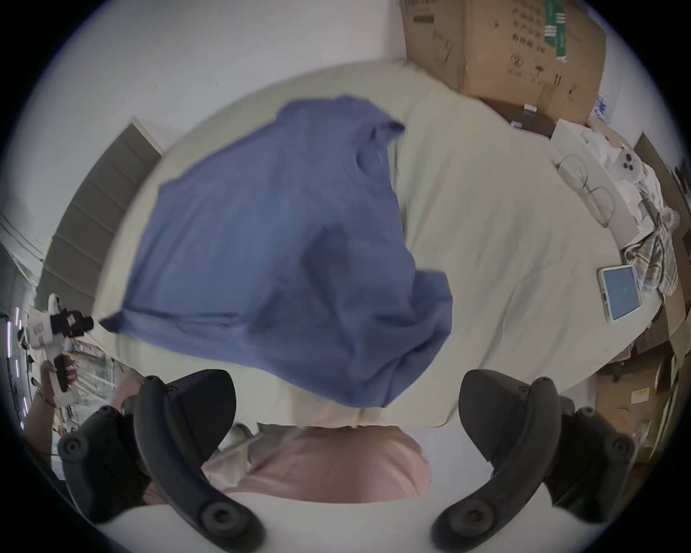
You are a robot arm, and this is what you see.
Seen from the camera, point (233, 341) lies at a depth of 8 inches.
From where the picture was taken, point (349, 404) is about 6 inches away.
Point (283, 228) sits 9 inches from the camera.
